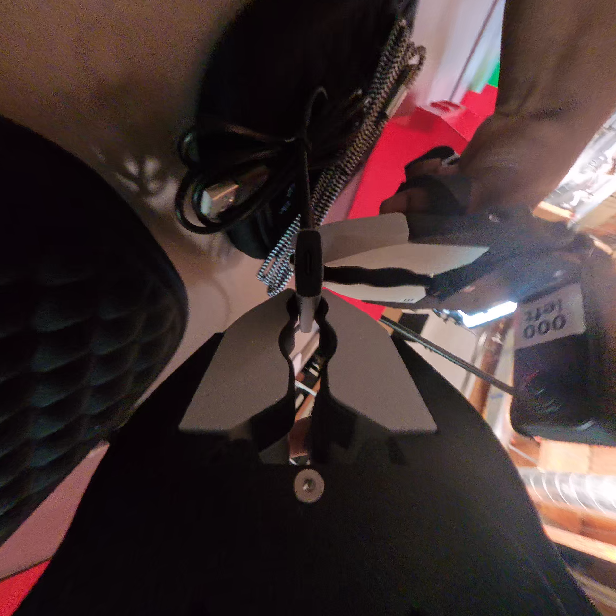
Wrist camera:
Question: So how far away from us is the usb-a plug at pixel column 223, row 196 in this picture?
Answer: About 9.9 centimeters.

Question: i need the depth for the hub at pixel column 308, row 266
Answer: About 8.1 centimeters.

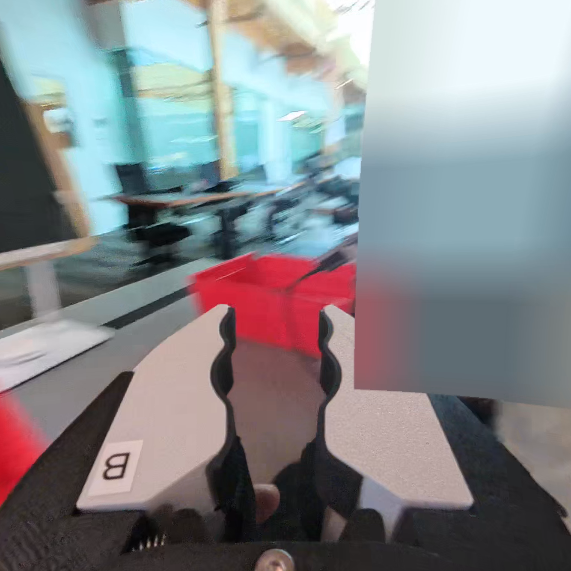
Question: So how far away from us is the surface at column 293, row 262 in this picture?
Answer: About 72.3 centimeters.

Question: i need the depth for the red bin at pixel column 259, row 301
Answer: About 54.0 centimeters.

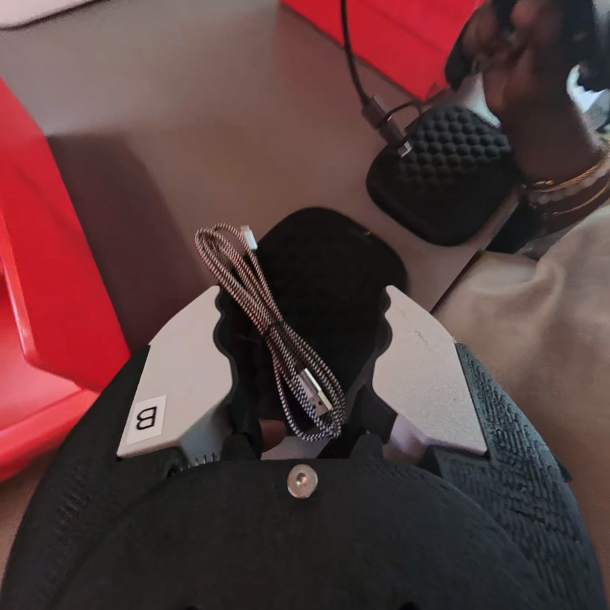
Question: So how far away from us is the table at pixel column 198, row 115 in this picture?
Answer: About 27.4 centimeters.

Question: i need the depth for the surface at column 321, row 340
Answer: About 18.7 centimeters.

